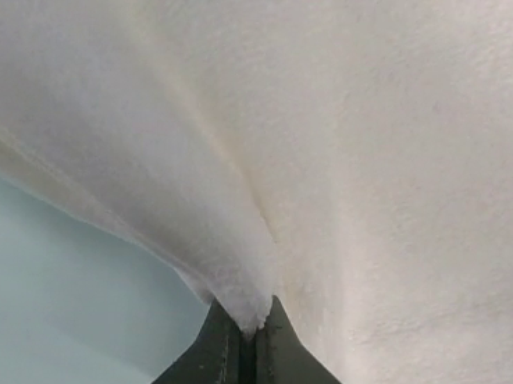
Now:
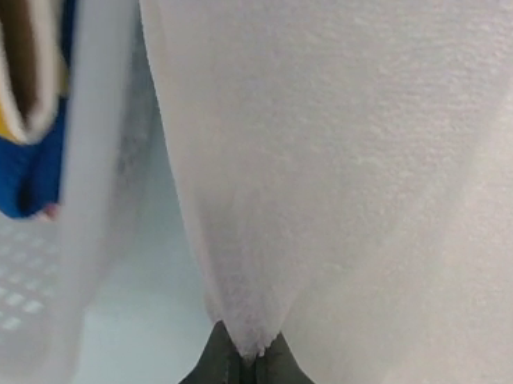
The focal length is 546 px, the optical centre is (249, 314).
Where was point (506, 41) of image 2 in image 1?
out of view
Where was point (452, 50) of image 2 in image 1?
out of view
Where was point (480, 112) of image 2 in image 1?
out of view
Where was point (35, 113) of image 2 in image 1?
out of view
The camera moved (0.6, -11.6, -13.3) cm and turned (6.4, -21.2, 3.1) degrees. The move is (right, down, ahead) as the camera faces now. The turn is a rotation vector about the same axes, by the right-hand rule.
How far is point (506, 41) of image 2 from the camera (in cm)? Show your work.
In image 1: out of view, so can't triangulate
Depth by eye ≈ 17.1 cm
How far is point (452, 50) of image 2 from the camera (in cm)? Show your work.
In image 1: out of view, so can't triangulate
Depth by eye ≈ 17.6 cm
